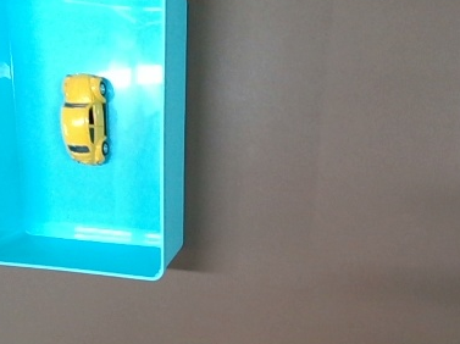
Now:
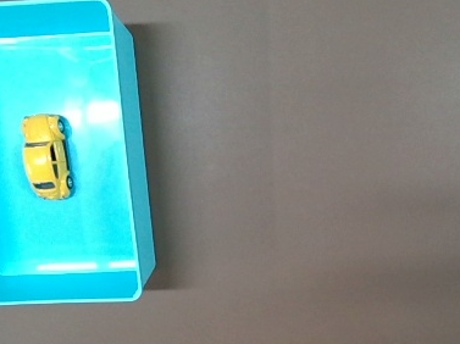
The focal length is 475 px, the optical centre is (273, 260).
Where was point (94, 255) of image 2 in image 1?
[121, 226]
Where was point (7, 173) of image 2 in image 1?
[44, 131]
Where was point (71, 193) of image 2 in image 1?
[105, 159]
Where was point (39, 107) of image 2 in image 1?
[83, 67]
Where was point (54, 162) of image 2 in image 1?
[91, 126]
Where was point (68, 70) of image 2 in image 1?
[117, 30]
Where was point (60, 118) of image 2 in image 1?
[103, 81]
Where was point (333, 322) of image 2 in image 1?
[359, 328]
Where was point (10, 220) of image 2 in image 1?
[42, 179]
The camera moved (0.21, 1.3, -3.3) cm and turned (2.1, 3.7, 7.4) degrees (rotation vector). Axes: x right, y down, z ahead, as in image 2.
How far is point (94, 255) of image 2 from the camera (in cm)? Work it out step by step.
Same point in image 1: (121, 226)
Lens distortion: small
With the camera's turn undone = (121, 226) rotated by (-2.1, -3.7, -7.4) degrees = (85, 265)
Disparity in y = 265 - 255 = 10 px
Pixels from centre = 265 - 260 = 5 px
Depth = (focal length * move down - pixels from centre * move ahead) / disparity = (475 * 1.3 - 5 * (-3.3)) / 10 = (617.5 - (-16.5)) / 10 = 634 / 10 = 63.4 cm
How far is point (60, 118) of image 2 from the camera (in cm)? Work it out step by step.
Same point in image 1: (103, 81)
Lens distortion: small
With the camera's turn undone = (103, 81) rotated by (-2.1, -3.7, -7.4) degrees = (49, 122)
Disparity in x = 49 - 60 = -11 px
Pixels from centre = 49 - 273 = -224 px
Depth = (focal length * move right - pixels from centre * move ahead) / disparity = (475 * 0.21 - (-224) * (-3.3)) / (-11) = (99.75 - 739.2) / (-11) = -639.45 / (-11) = 58.1 cm
